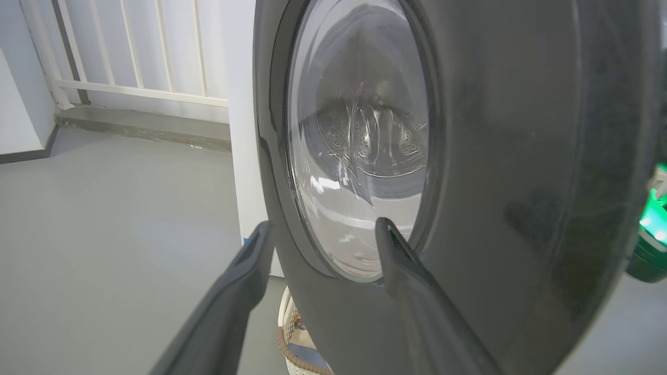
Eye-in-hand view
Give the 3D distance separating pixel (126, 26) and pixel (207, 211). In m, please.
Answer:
0.997 m
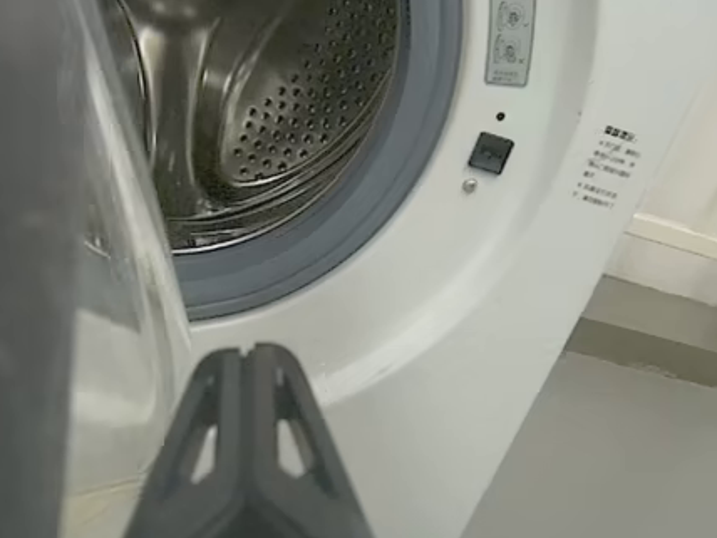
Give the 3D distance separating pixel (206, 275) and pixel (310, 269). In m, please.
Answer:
0.061 m
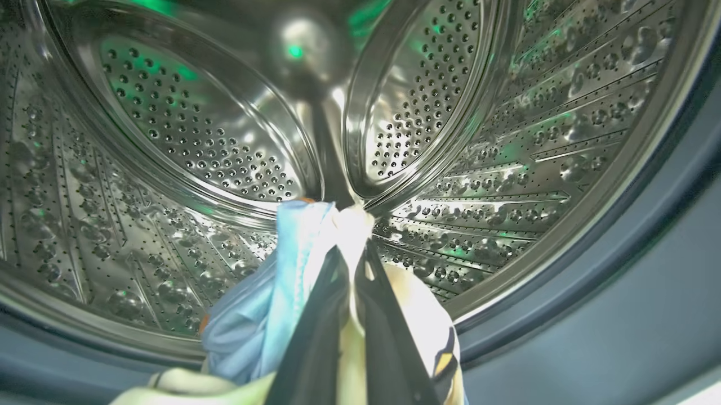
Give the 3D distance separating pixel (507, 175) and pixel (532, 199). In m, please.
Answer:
0.044 m
